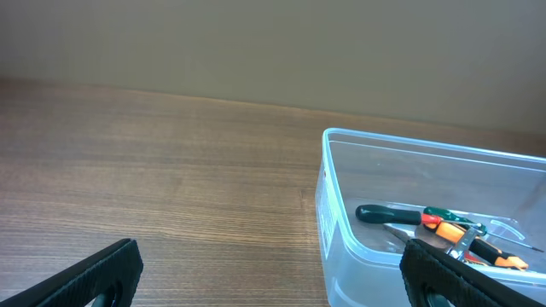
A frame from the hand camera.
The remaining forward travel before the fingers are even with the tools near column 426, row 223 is 194 millimeters.
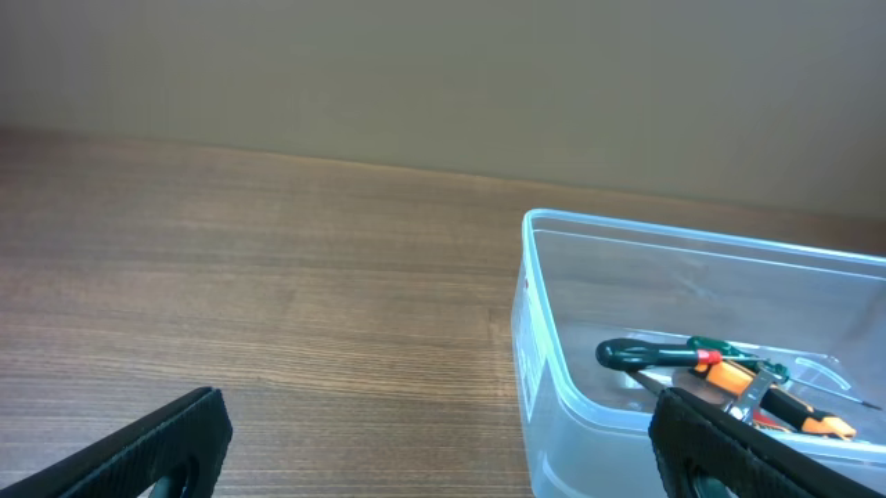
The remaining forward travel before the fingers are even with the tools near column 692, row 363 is 186 millimeters.
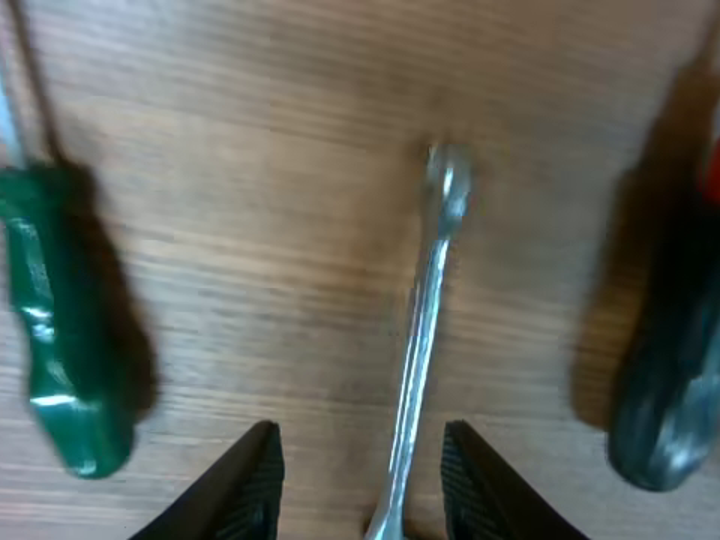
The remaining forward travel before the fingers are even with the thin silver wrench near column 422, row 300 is 32 millimeters.
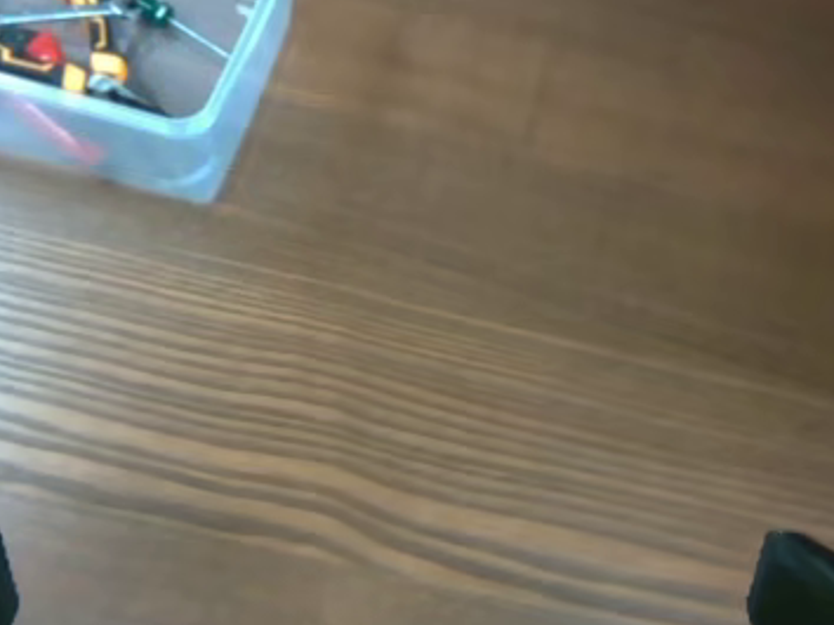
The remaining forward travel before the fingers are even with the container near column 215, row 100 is 310 millimeters.
